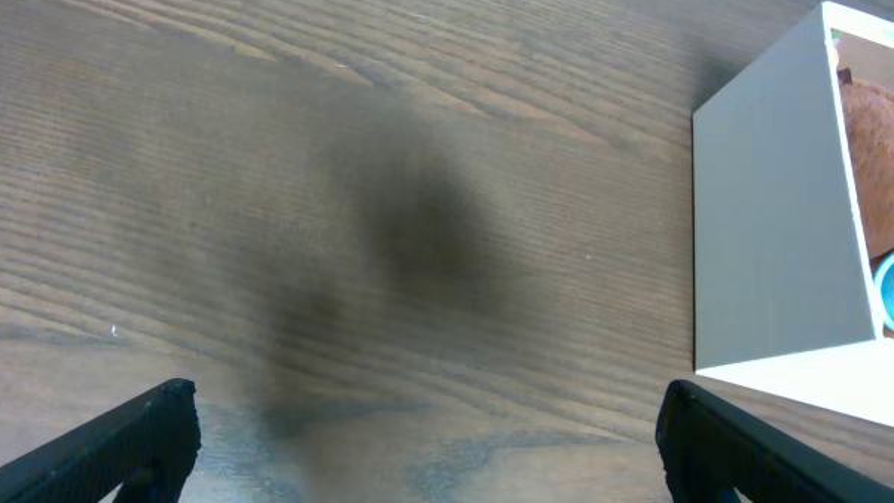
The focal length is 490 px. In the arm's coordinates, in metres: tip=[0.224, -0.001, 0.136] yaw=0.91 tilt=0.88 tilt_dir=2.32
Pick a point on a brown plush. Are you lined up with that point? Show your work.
Brown plush: pixel (866, 98)
Where the gripper would land if it went straight down: (360, 428)
Error right in the picture ≈ 0.248 m
Error up in the picture ≈ 0.160 m
Picture right, in the arm's axes = (cos(yaw), sin(yaw)) = (cos(0.91), sin(0.91)) = (0.614, 0.790)
Picture up, in the arm's axes = (-sin(yaw), cos(yaw)) = (-0.790, 0.614)
Move = error right · picture right + error up · picture up = 0.248 · (0.614, 0.790) + 0.160 · (-0.790, 0.614) = (0.026, 0.294) m
Target = tip + move = (0.224, -0.001) + (0.026, 0.294) = (0.250, 0.293) m
Distance to move = √(0.026² + 0.294²) = 0.295 m
Lined up (within 0.02 m)? 0.295 ≥ 0.02, so no
